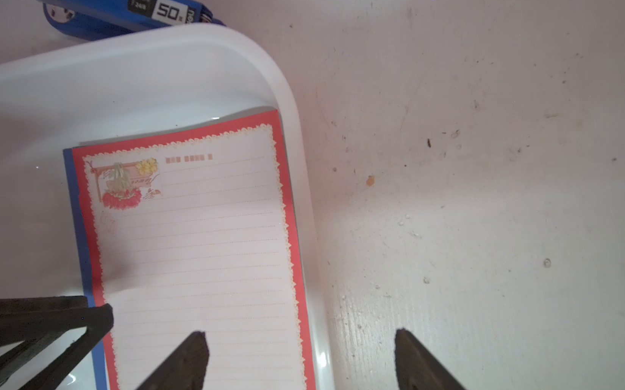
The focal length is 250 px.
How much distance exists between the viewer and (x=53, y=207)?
0.207m

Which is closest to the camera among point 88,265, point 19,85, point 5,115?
point 19,85

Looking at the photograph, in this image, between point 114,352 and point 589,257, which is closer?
point 589,257

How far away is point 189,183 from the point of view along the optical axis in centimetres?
19.6

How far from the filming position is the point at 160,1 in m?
0.161

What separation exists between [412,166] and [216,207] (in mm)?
148

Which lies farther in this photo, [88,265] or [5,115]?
[88,265]

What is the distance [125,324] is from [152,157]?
13.3cm

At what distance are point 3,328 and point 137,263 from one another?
8.2cm

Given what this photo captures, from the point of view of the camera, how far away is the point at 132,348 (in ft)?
0.675

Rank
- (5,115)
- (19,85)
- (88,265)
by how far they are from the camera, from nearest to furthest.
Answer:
(19,85), (5,115), (88,265)

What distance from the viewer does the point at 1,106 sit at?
152 mm

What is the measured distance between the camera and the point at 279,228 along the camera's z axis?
190mm

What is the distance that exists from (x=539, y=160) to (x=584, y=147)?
2.7 centimetres

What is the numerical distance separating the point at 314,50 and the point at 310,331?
0.193 meters

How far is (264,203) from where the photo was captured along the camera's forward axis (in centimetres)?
19.0

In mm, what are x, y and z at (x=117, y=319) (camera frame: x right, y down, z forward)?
(-165, 98, 206)

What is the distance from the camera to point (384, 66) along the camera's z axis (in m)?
0.183

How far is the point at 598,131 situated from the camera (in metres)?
0.173

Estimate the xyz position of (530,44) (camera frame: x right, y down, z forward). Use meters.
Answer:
(0.144, -0.093, 0.176)

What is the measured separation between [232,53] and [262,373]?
0.209 meters

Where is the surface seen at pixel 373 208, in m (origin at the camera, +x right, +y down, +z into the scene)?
(0.043, 0.010, 0.186)

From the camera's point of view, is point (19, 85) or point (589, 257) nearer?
point (19, 85)
